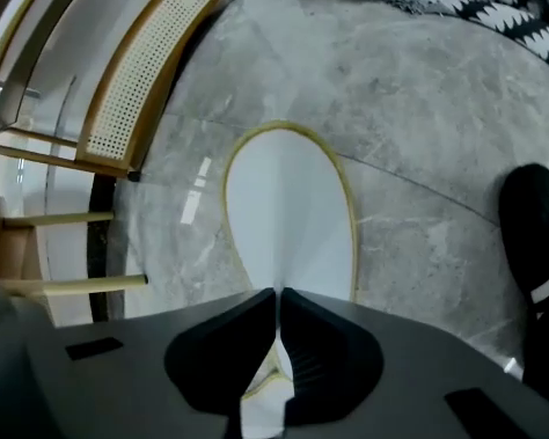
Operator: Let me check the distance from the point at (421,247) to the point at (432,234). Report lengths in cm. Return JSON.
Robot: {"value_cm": 1.7}
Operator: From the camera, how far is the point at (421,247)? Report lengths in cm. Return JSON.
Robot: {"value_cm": 14.4}
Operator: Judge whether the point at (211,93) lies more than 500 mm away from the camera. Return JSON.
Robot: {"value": false}
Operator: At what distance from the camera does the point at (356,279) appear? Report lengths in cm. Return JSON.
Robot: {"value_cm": 17.5}
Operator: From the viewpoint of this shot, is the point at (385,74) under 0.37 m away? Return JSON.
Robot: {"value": true}
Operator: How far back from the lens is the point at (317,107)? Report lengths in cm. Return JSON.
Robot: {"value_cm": 19.5}
